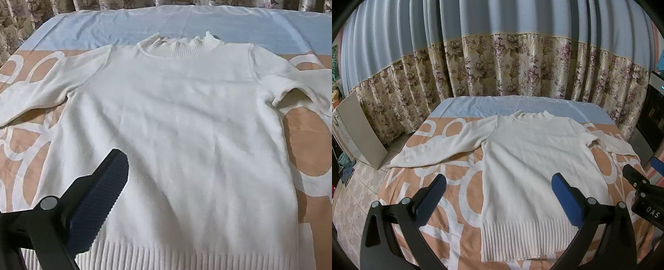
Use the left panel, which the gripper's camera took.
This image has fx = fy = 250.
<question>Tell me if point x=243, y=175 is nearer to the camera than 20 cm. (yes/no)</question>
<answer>No.</answer>
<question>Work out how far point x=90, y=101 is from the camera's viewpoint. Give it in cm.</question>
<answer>45.2 cm or so.</answer>
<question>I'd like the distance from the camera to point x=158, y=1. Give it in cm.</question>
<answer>I'd estimate 86.9 cm.</answer>
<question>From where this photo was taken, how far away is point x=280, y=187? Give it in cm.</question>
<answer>Roughly 28.4 cm from the viewpoint.</answer>
